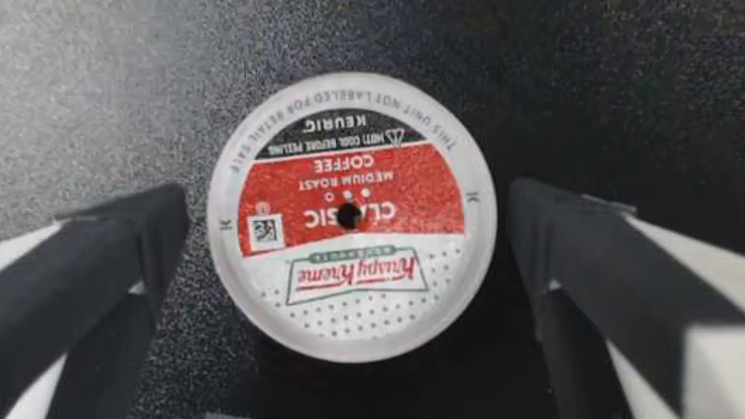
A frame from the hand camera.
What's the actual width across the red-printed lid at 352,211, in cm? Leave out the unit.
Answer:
5.0
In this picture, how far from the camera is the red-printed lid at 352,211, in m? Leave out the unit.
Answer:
0.159
